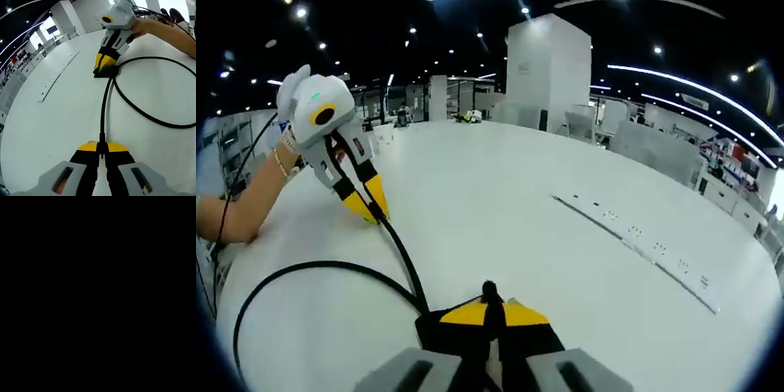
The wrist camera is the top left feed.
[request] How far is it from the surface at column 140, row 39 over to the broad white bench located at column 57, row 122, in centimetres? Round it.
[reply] approx. 42 centimetres
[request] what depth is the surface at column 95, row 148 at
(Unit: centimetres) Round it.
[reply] approx. 8 centimetres
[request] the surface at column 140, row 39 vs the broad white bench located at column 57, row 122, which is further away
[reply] the surface at column 140, row 39
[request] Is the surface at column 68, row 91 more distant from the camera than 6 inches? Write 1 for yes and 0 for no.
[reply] 1
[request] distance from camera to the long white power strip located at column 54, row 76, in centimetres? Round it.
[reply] approx. 31 centimetres
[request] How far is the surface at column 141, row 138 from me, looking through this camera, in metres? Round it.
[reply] approx. 0.10 metres
